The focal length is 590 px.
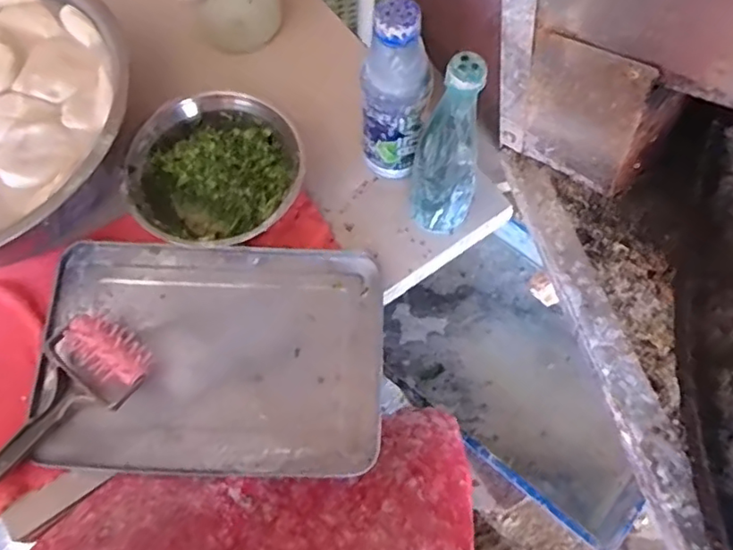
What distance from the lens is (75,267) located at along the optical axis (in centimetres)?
63.9

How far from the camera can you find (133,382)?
0.57m

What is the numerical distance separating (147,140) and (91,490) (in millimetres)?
364

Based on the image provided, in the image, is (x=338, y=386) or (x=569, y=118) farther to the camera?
(x=338, y=386)

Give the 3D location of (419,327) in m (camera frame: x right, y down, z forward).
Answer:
(0.082, 0.080, 0.907)

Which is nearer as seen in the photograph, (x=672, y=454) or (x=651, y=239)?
(x=672, y=454)

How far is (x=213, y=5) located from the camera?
68.9 centimetres

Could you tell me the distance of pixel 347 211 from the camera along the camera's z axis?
67.4 cm

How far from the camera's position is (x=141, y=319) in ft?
2.04

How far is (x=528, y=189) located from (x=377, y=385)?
0.24 meters

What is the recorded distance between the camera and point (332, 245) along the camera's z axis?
658 millimetres

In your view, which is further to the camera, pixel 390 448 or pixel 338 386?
pixel 390 448

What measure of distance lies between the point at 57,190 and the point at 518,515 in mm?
1112

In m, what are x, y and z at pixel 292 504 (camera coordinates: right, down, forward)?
(-0.075, 0.234, 0.600)

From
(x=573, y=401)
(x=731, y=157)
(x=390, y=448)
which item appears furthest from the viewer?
(x=573, y=401)

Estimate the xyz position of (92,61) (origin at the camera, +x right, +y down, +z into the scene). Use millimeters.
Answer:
(-300, -235, 647)

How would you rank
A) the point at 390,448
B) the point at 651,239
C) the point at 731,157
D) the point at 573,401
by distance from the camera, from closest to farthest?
the point at 731,157 < the point at 651,239 < the point at 390,448 < the point at 573,401

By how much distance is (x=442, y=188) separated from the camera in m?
0.57

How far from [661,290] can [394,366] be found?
1.448 ft

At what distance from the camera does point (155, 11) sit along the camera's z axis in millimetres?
703

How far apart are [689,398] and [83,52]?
2.234ft

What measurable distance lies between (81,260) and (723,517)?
62.7cm

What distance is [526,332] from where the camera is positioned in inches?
35.11
